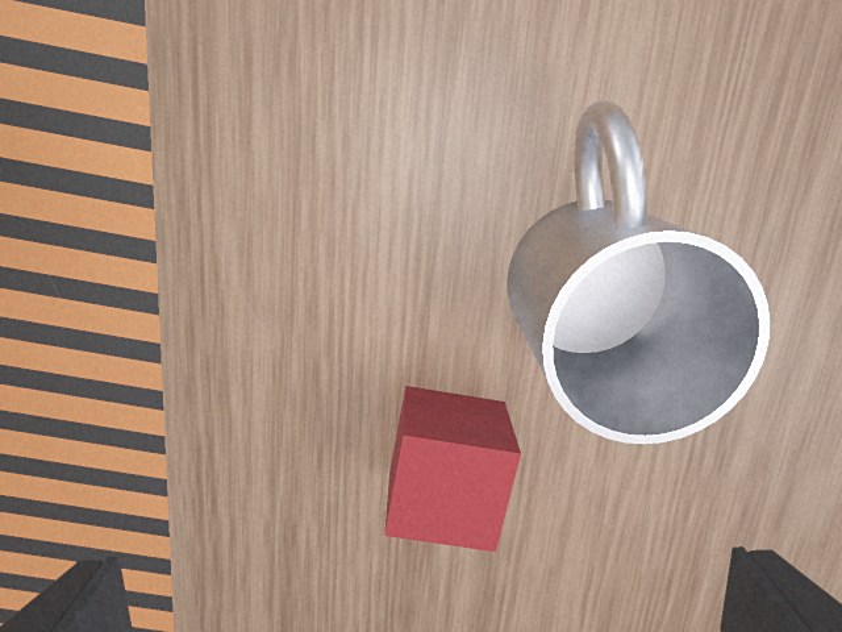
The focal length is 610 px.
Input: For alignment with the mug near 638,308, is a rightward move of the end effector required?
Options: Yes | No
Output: Yes
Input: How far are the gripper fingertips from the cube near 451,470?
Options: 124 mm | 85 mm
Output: 124 mm
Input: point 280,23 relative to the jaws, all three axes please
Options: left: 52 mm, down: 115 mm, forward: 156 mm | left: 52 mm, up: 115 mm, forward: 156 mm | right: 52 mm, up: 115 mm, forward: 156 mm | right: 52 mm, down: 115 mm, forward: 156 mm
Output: left: 52 mm, up: 115 mm, forward: 156 mm
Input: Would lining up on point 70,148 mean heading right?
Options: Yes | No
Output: No
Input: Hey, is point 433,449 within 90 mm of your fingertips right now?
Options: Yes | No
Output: No
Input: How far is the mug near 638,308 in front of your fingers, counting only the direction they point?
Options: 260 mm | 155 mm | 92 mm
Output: 155 mm
